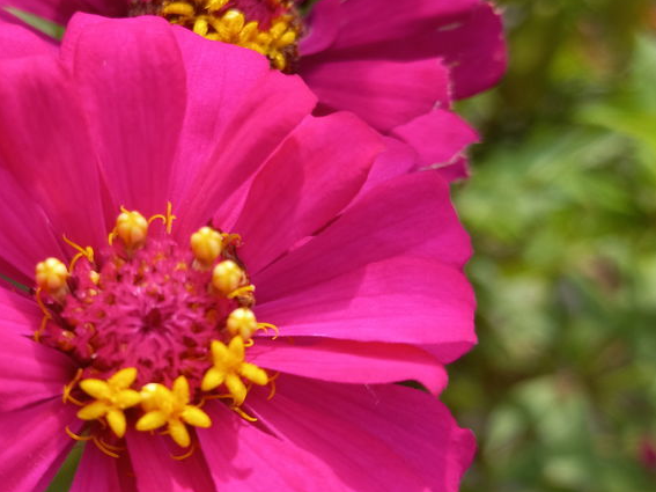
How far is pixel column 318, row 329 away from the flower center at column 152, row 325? 1.7 centimetres
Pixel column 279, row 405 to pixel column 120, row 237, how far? 2.4 centimetres
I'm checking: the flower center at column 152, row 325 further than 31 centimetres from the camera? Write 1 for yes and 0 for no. 0
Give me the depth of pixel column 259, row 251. 16.5 centimetres
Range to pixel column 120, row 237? 16.3 centimetres
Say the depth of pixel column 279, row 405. 16.3 centimetres
